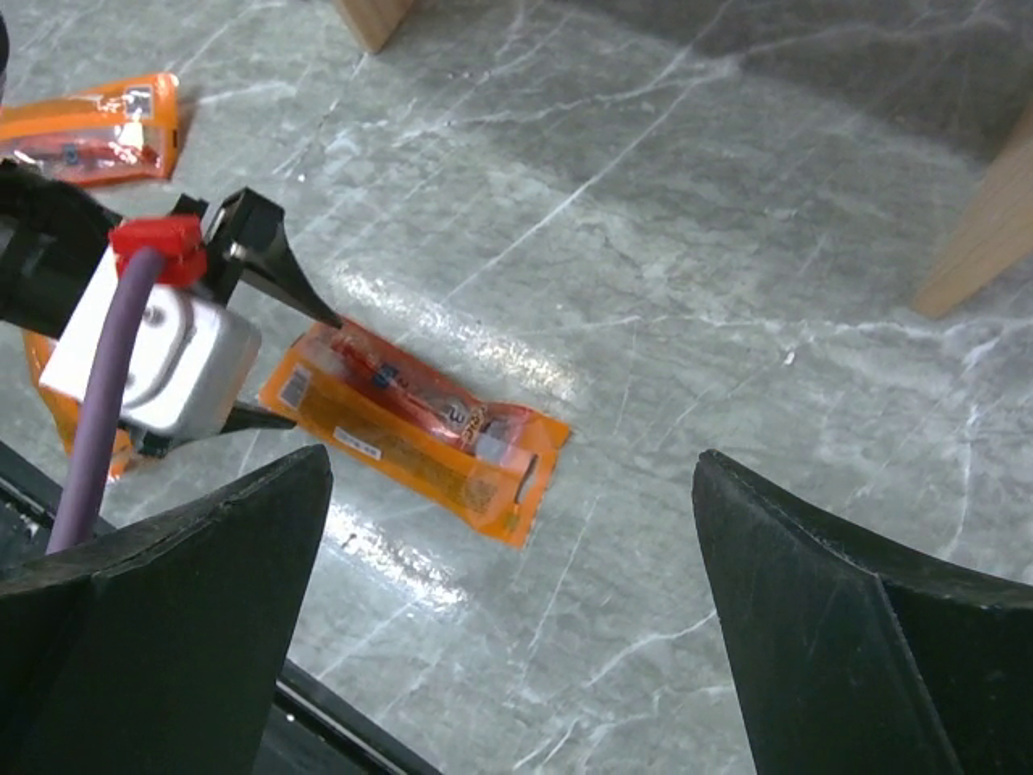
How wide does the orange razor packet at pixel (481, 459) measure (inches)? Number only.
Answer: 2.5
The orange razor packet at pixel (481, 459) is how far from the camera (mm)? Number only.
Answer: 342
